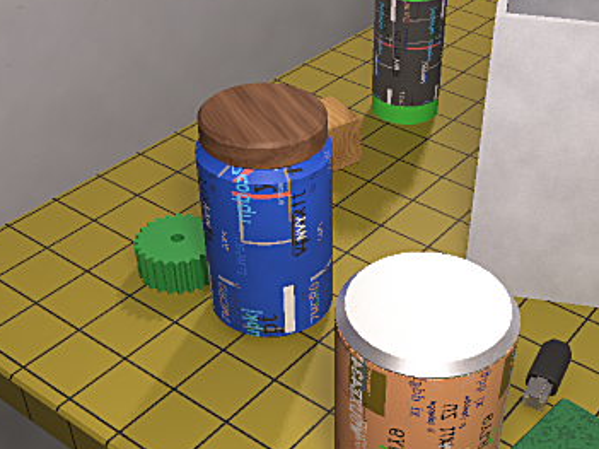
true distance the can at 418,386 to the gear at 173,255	0.231 m
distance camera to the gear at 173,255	0.524 m
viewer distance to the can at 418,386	0.328 m
